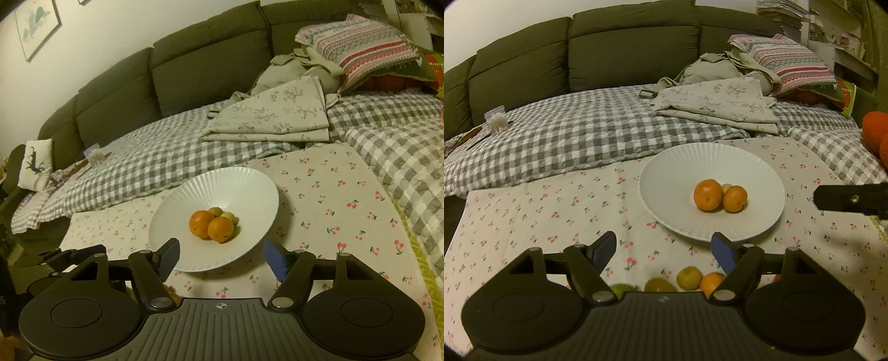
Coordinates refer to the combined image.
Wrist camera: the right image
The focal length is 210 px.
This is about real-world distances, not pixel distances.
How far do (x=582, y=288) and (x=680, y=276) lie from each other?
160mm

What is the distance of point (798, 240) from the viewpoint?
0.240 meters

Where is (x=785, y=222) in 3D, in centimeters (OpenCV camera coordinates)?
(18.2, 5.4, 26.6)

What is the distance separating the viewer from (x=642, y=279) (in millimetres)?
221

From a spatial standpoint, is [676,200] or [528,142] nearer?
[676,200]

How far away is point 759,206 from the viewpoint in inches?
10.61

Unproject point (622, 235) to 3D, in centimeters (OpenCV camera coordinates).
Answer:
(-5.5, 6.6, 26.9)

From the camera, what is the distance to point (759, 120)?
443 millimetres

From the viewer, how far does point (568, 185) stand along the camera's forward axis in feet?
1.168

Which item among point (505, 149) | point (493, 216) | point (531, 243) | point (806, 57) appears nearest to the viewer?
point (531, 243)

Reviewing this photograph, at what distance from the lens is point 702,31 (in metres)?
0.744

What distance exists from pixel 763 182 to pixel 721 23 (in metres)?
0.906

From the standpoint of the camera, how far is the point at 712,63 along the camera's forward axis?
0.664m

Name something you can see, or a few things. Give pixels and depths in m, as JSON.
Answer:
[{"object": "white plate", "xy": [666, 172], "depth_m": 0.330}]

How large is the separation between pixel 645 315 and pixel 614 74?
88.4 centimetres

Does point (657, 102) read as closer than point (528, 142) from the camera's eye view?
No

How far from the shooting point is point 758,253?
0.088 m

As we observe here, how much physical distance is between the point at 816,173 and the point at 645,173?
323 mm
